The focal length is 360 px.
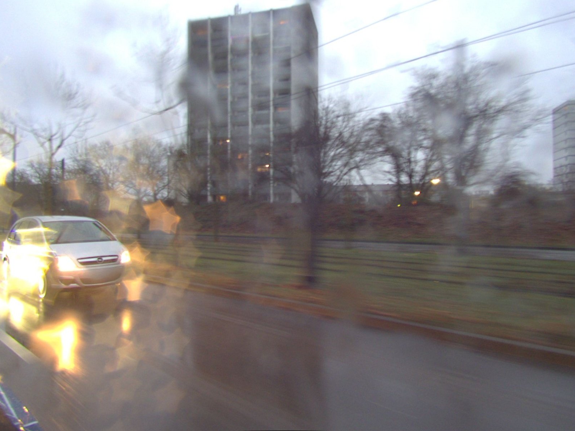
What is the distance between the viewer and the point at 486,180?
23.2 meters

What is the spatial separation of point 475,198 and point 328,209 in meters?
12.2

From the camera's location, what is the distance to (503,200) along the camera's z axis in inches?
1005

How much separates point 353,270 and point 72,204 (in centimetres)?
7696

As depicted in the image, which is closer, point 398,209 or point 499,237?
point 499,237

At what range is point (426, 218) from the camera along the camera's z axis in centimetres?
2651

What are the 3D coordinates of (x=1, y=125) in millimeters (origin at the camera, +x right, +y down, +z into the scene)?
(-18157, -5555, 22649)

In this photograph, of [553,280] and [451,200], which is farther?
[451,200]

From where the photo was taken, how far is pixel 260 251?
49.8ft

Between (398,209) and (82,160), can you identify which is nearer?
(398,209)

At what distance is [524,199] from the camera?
24150mm

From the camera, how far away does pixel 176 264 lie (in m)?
10.9

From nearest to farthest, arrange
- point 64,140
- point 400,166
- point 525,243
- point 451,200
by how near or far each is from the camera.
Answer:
1. point 64,140
2. point 525,243
3. point 400,166
4. point 451,200

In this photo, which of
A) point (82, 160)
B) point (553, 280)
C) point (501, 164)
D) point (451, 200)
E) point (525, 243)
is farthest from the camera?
point (82, 160)

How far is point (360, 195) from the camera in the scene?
3476 cm

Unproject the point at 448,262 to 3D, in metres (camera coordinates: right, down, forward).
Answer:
(5.10, 1.43, 11.39)

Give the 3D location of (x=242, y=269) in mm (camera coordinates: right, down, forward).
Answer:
(-1235, 1418, 9710)

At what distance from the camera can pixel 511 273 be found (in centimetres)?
862

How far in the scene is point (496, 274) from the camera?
845 centimetres

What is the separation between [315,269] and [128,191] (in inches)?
2094

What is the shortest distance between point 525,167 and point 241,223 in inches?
1008

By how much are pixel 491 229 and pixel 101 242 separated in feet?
73.5

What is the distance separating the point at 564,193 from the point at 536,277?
2201 cm
